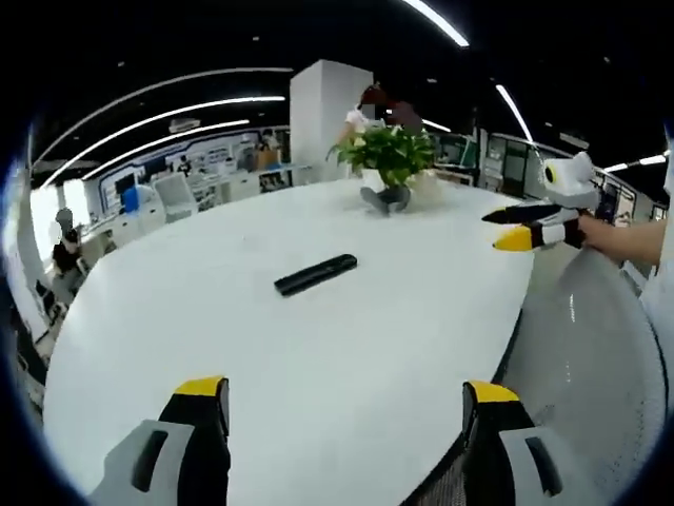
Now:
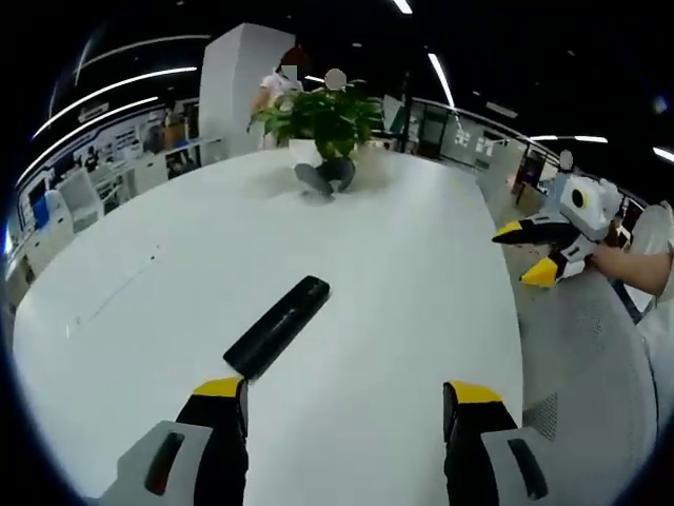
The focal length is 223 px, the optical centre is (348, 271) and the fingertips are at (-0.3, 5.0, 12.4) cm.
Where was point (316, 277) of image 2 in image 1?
[350, 255]
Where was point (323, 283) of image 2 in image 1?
[354, 259]
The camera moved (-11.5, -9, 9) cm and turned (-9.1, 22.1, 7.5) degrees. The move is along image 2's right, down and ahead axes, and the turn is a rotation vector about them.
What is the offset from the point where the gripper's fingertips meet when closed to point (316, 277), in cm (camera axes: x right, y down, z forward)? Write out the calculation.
Same point in image 1: (350, 255)
Lens distortion: small
Corrected for the turn = (350, 255) rotated by (9.1, -22.1, -7.5) degrees = (254, 222)
Disparity in x = 254 - 316 = -62 px
Pixels from centre = 254 - 348 = -94 px
Depth = (focal length * move right - pixels from centre * move ahead) / disparity = (223 * (-11.5) - (-94) * 9) / (-62) = (-2564.5 - (-846)) / (-62) = -1718.5 / (-62) = 27.7 cm
Right of the camera = (x - centre x) * depth / focal length = (316 - 348) * 27.7 / 223 = -4.0 cm
Down from the camera = (y - centre y) * depth / focal length = (277 - 271) * 27.7 / 223 = 0.7 cm
Offset = (right, down, depth) - fingertips = (-4.0, 0.7, 27.7) - (-0.3, 5.0, 12.4) = (-3.7, -4.3, 15.3) cm
Is that point where the fingertips would close? no
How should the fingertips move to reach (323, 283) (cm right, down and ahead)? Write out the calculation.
Same point in image 1: (354, 259)
Lens distortion: small
Corrected for the turn = (354, 259) rotated by (9.1, -22.1, -7.5) degrees = (259, 226)
Disparity in x = 259 - 323 = -64 px
Pixels from centre = 259 - 348 = -89 px
Depth = (focal length * move right - pixels from centre * move ahead) / disparity = (223 * (-11.5) - (-89) * 9) / (-64) = (-2564.5 - (-801)) / (-64) = -1763.5 / (-64) = 27.6 cm
Right of the camera = (x - centre x) * depth / focal length = (323 - 348) * 27.6 / 223 = -3.1 cm
Down from the camera = (y - centre y) * depth / focal length = (283 - 271) * 27.6 / 223 = 1.5 cm
Offset = (right, down, depth) - fingertips = (-3.1, 1.5, 27.6) - (-0.3, 5.0, 12.4) = (-2.8, -3.5, 15.2) cm
Is that point where the fingertips would close? no
